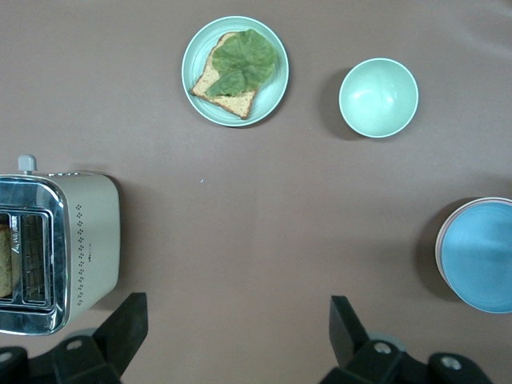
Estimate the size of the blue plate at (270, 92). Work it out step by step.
Physical span ≈ 19.8 cm
Opposite edges: (235, 16), (235, 126)
Apparent span = 126 - 16 = 110 px
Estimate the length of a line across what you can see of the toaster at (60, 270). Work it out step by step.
Physical span ≈ 24.7 cm
Opposite edges: (60, 173), (60, 330)
Apparent span = 330 - 173 = 157 px
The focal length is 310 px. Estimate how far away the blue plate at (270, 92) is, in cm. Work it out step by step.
Depth = focal length · physical span / apparent span = 310 · 19.8 / 110 = 55.8 cm
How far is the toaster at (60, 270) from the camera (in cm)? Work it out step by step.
Depth = focal length · physical span / apparent span = 310 · 24.7 / 157 = 48.8 cm
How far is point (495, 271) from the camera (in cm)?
57.7
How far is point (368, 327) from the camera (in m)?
0.625
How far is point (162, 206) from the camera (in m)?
0.624
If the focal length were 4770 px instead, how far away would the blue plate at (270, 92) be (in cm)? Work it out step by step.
Depth = focal length · physical span / apparent span = 4770 · 19.8 / 110 = 858.6 cm
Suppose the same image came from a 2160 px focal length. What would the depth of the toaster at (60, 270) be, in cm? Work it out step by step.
Depth = focal length · physical span / apparent span = 2160 · 24.7 / 157 = 339.8 cm
